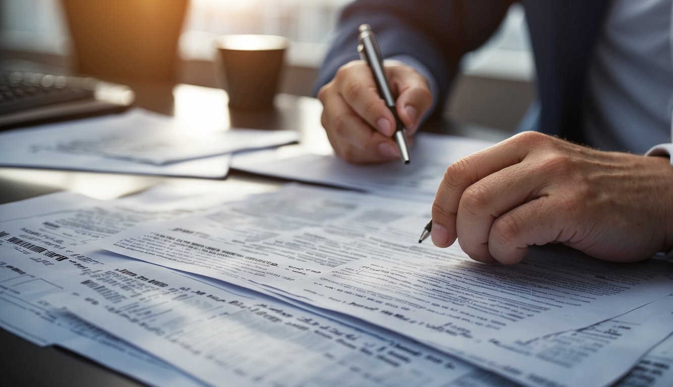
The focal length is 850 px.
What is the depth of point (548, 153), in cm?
54.1
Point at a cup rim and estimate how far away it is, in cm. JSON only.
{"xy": [251, 42], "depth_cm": 99.0}
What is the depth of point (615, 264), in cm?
54.5
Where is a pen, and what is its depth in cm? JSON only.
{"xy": [382, 83], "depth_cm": 71.1}
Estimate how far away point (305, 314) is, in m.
0.475
